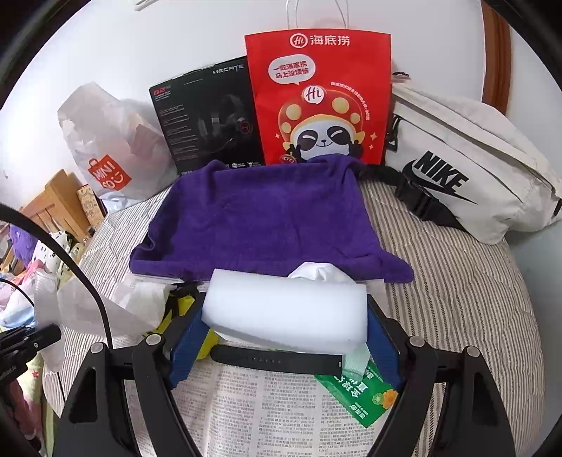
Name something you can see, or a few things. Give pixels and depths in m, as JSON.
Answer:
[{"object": "white foam sponge block", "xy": [286, 315], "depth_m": 0.092}, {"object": "purple towel", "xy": [260, 221], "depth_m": 0.322}, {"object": "green packet", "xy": [362, 394], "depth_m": 0.158}, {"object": "crumpled white cloth", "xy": [321, 272], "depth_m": 0.193}, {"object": "newspaper", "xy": [263, 415], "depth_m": 0.155}, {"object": "black box", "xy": [210, 115], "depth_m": 0.340}]

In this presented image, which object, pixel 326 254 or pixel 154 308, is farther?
pixel 326 254

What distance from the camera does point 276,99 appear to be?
30.8cm

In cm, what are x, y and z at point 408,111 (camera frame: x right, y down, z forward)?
(20.3, -21.0, 26.7)

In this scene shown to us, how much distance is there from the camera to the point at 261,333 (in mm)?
91

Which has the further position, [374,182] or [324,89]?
[374,182]

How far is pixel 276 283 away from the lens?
10.1 centimetres

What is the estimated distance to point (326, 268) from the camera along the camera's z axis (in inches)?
7.66

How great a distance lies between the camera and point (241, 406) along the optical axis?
0.162m

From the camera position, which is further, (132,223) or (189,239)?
(132,223)

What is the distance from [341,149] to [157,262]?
0.350 meters

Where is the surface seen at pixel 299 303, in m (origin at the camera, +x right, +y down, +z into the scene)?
(0.006, 0.029, 0.095)

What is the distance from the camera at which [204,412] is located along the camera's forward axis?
0.513 feet

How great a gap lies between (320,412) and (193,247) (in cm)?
27.4

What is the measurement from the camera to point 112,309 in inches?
6.08

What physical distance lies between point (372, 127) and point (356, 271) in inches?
10.03

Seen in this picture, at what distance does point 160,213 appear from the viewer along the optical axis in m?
0.325

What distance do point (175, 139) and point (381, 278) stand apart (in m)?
0.451
